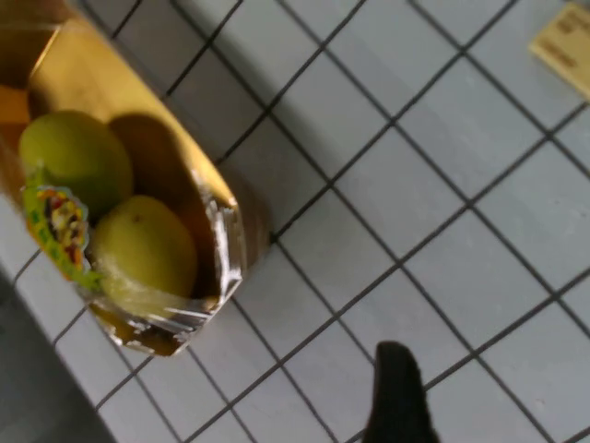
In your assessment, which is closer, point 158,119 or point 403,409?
point 403,409

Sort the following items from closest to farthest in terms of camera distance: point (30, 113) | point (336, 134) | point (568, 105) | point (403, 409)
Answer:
point (403, 409)
point (568, 105)
point (336, 134)
point (30, 113)

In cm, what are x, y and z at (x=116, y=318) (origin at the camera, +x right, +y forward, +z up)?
(-8.3, 26.3, -4.0)

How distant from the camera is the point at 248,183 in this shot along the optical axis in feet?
0.87

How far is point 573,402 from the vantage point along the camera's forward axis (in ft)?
0.71

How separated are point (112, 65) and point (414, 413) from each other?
0.813 ft

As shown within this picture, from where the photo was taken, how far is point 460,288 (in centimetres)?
23.1

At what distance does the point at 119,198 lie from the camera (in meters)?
0.26

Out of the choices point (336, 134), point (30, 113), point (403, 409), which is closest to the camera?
point (403, 409)

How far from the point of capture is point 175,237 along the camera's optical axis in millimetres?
255

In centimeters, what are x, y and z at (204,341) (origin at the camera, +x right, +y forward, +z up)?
(-4.5, 28.6, -5.5)

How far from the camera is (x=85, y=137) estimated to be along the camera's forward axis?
0.834 feet

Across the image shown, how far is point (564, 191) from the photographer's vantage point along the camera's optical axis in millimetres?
212

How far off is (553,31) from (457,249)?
3.45 inches

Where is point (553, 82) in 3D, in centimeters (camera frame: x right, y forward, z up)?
(9.7, 21.1, 5.6)

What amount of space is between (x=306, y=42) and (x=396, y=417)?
197mm

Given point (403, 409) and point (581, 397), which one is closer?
point (403, 409)

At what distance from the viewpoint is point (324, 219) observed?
253 millimetres

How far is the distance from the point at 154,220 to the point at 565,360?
180 mm

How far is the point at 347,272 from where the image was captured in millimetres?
251

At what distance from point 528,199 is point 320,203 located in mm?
86

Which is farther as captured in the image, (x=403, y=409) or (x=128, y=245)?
(x=128, y=245)
